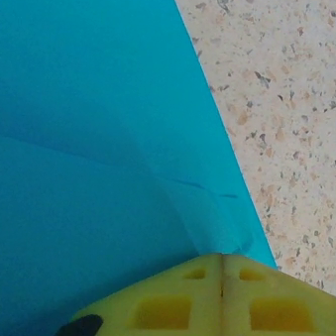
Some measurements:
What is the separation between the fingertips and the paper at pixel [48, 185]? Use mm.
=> 46 mm away.
